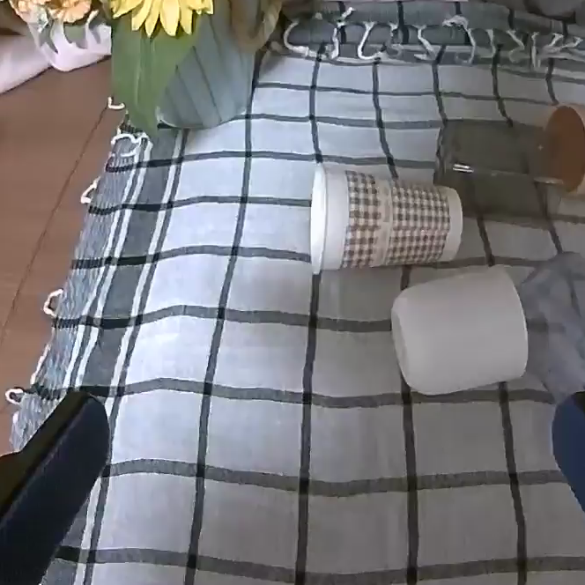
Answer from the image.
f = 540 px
To reach the sunflower pot at [196, 77], which way would the checked cloth at [337, 508] need to slide across the image, right or left?
Answer:
Left
In the image, does the brown-checked paper cup at [386, 218] appear up or down from the sunflower pot at [196, 77]?
Answer:
Down
To reach the smoky grey cup at [492, 165], which is stationary, would the white cup at [461, 329] move closer to the camera or farther from the camera?
Answer:
Farther
what's the camera-frame offset from the smoky grey cup at [492, 165] to the brown-checked paper cup at [386, 218] (left/right, up/down, forward/back)?
Answer:
Left: 10.1 cm, down: 5.0 cm, back: 10.7 cm
